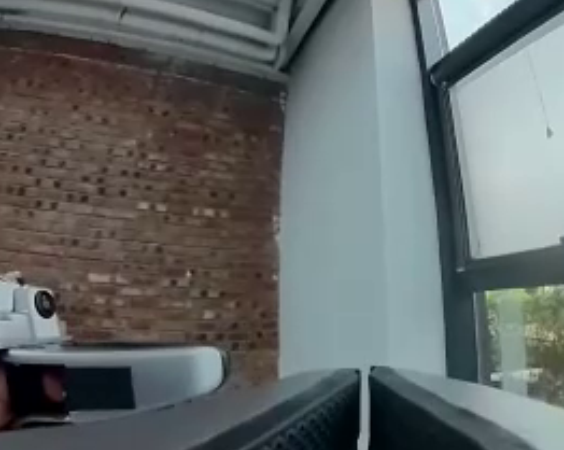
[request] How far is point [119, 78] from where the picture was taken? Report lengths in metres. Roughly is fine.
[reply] approx. 2.0 metres
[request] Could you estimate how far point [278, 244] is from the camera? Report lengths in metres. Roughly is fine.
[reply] approx. 2.1 metres
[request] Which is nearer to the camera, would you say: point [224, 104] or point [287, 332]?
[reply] point [287, 332]
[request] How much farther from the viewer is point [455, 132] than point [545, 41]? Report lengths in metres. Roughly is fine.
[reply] approx. 0.4 metres
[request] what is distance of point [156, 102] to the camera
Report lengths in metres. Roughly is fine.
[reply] approx. 2.0 metres
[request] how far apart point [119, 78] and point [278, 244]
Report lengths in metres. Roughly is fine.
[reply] approx. 1.5 metres
